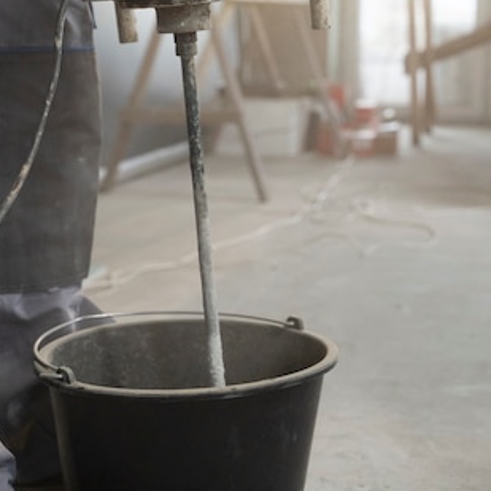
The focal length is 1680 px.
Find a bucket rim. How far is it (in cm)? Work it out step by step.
Pixel: (167, 394)
Opposite edges: (34, 356), (336, 359)
Apparent size = sqrt((336 - 34)^2 + (359 - 356)^2) = 302 px
Actual size ≈ 31.9 cm
Depth = focal length * actual size / apparent size = 1680 * 31.9 / 302 = 177.5 cm
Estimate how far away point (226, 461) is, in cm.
176.5
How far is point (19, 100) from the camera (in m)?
2.042
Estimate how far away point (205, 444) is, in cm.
175.0
